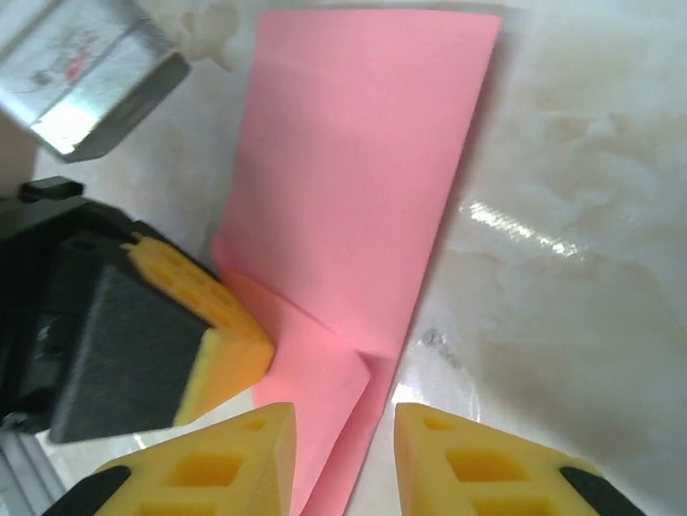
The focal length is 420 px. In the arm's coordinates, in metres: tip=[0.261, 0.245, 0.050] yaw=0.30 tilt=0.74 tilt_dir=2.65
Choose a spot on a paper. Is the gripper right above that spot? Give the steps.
Paper: pixel (361, 102)
Spot straight below the gripper: (419, 385)
Error right in the image: about -0.017 m
Error up in the image: about 0.090 m
Image right, in the arm's axes = (cos(yaw), sin(yaw)) = (cos(0.30), sin(0.30)) = (0.955, 0.296)
Image up, in the arm's axes = (-sin(yaw), cos(yaw)) = (-0.296, 0.955)
Move = error right * image right + error up * image up = -0.017 * (0.955, 0.296) + 0.090 * (-0.296, 0.955) = (-0.043, 0.081) m
Target = tip + move = (0.261, 0.245) + (-0.043, 0.081) = (0.218, 0.326) m
Distance to move = sqrt((-0.043)^2 + 0.081^2) = 0.092 m
Lined up (within 0.02 m)? 0.092 >= 0.02, so no
